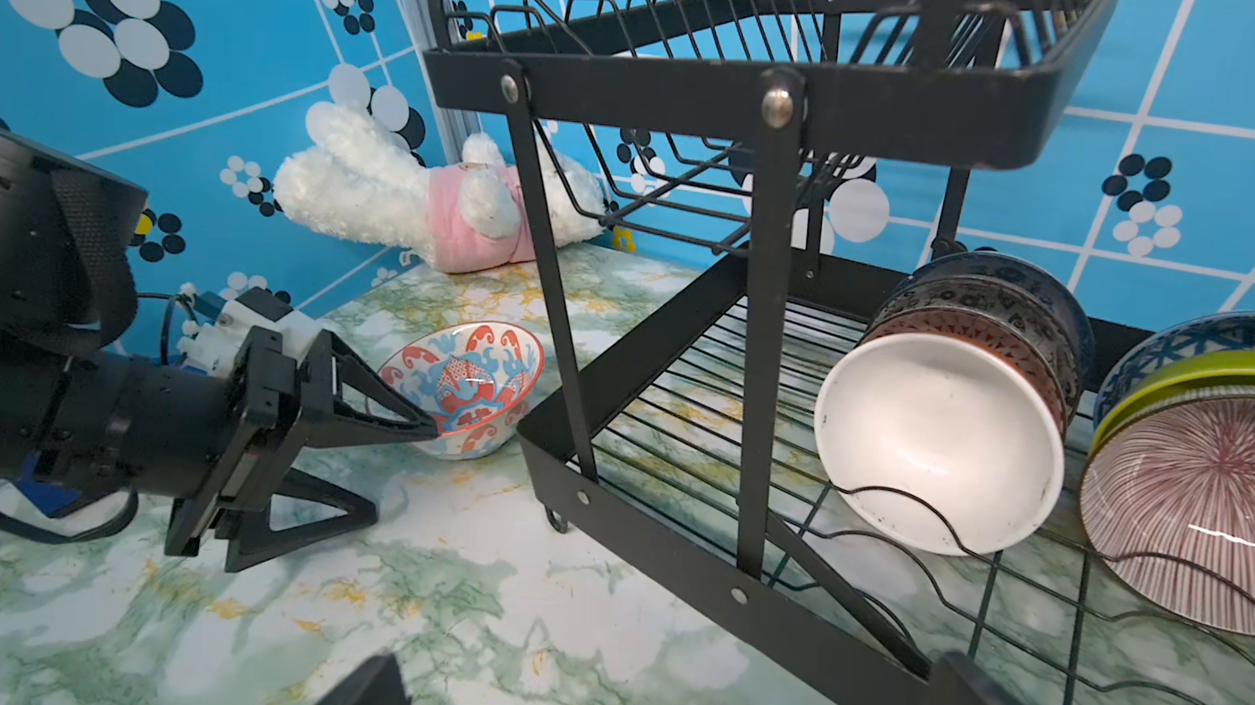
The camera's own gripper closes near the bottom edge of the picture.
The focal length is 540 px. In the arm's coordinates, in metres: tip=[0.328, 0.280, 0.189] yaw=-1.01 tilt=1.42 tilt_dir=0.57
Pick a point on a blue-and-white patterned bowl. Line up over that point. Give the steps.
Blue-and-white patterned bowl: at (465, 371)
Where the gripper would land: below the image
Offset right in the image: about -0.159 m
Offset up in the image: about 0.310 m
Image right, in the arm's axes = (cos(yaw), sin(yaw)) = (cos(-1.01), sin(-1.01)) = (0.532, -0.847)
Image up, in the arm's axes = (-sin(yaw), cos(yaw)) = (0.847, 0.532)
Move = offset right * image right + offset up * image up = -0.159 * (0.532, -0.847) + 0.310 * (0.847, 0.532) = (0.178, 0.300) m
Goal = tip + move = (0.328, 0.280) + (0.178, 0.300) = (0.506, 0.580) m
Length of the move = sqrt(0.178^2 + 0.300^2) = 0.349 m
Lined up already (within 0.02 m)? 0.349 >= 0.02, so no
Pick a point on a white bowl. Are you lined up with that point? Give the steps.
White bowl: at (934, 421)
Where the gripper would land: below the image
Offset right in the image: about 0.155 m
Offset up in the image: about 0.192 m
Image right, in the arm's axes = (cos(yaw), sin(yaw)) = (cos(-1.01), sin(-1.01)) = (0.532, -0.847)
Image up, in the arm's axes = (-sin(yaw), cos(yaw)) = (0.847, 0.532)
Move = offset right * image right + offset up * image up = 0.155 * (0.532, -0.847) + 0.192 * (0.847, 0.532) = (0.245, -0.029) m
Goal = tip + move = (0.328, 0.280) + (0.245, -0.029) = (0.573, 0.251) m
Length of the move = sqrt(0.245^2 + (-0.029)^2) = 0.247 m
Lined up (within 0.02 m)? 0.247 >= 0.02, so no
